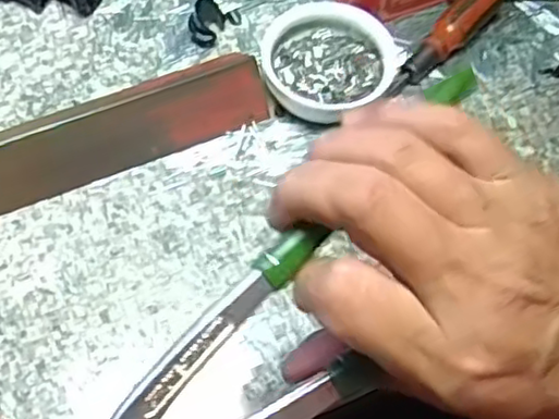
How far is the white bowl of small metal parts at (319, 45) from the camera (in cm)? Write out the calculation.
Edge pixels: (257, 57), (406, 57)
Real span ≈ 8.3 cm
Span in the image = 406 - 257 = 149 px
Focal length ≈ 730 px
Depth = focal length · real span / span in the image = 730 · 8.3 / 149 = 40.7 cm
